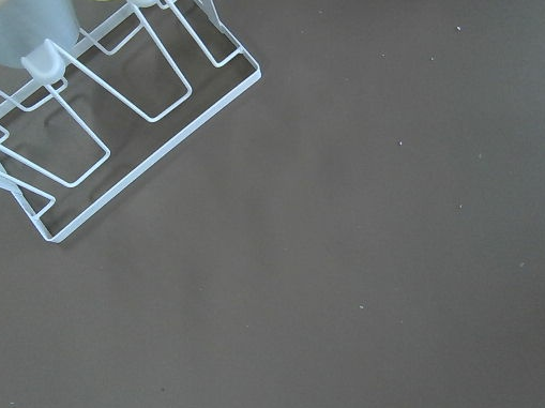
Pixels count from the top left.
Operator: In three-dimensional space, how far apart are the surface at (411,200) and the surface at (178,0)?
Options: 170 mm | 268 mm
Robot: 268 mm
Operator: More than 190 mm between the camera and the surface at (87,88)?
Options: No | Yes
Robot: Yes
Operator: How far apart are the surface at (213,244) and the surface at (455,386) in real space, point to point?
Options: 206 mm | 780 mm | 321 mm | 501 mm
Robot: 206 mm
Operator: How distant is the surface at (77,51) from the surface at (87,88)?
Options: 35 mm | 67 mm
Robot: 35 mm
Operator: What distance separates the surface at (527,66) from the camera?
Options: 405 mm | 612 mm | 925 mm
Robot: 405 mm
